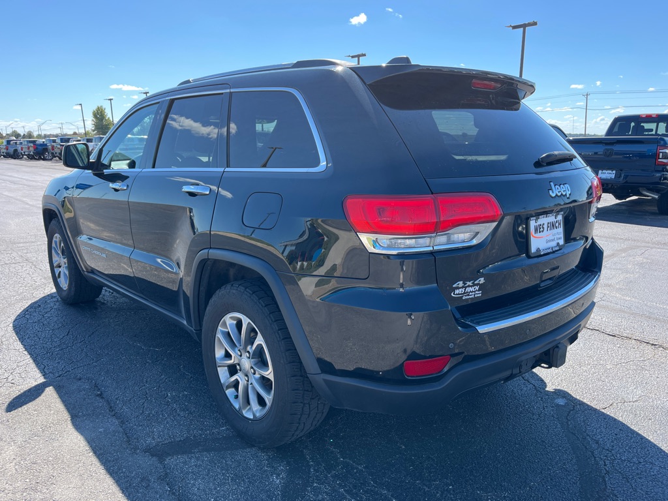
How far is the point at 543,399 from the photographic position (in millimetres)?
3137

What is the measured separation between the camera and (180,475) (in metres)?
2.46

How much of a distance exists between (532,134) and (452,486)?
5.88 ft

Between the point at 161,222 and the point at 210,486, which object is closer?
the point at 210,486

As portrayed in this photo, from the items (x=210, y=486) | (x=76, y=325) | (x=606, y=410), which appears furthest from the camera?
(x=76, y=325)

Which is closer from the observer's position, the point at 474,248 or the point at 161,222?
the point at 474,248

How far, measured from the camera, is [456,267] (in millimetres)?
2082

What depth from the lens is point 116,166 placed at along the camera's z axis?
3939 mm

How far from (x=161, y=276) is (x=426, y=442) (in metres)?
1.89

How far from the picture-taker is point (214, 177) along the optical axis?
2.81 metres

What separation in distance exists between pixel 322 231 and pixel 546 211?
1.09m

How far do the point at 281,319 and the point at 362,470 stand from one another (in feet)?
2.73

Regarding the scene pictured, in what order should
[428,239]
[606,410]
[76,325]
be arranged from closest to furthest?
1. [428,239]
2. [606,410]
3. [76,325]

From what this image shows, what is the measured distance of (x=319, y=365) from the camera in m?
2.27

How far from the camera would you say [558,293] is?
2582mm

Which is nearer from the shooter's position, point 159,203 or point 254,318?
point 254,318

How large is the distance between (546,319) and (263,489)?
1527mm

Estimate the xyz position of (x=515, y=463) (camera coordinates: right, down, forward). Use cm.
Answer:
(89, 104, 254)

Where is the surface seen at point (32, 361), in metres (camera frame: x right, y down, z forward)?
(-2.16, 0.79, 3.71)

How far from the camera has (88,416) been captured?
297 centimetres

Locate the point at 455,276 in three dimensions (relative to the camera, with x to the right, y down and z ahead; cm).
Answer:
(49, 10, 209)

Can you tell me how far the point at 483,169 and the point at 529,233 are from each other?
372mm

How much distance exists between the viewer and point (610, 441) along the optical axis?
106 inches
